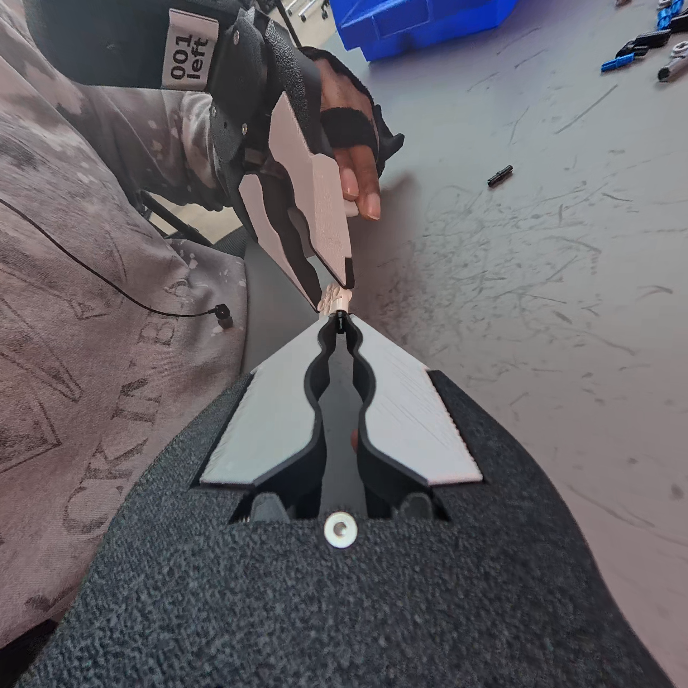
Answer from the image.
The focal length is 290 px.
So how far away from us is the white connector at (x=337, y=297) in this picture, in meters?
0.153 m.
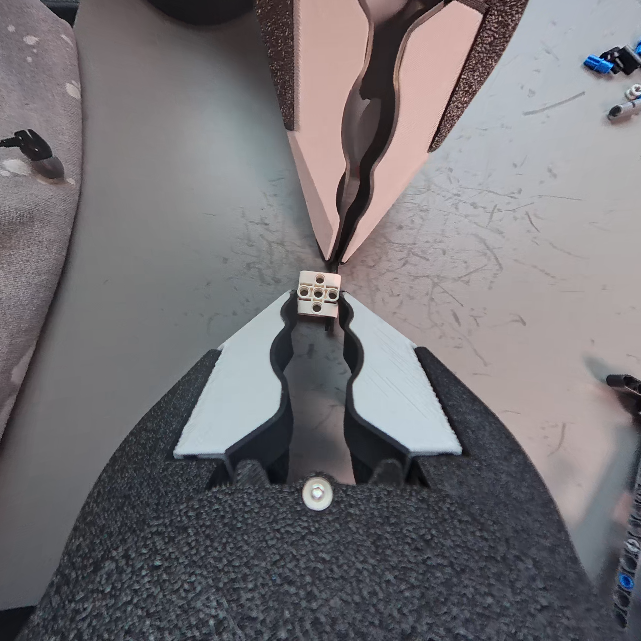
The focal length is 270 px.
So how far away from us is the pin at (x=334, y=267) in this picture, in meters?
0.157 m.
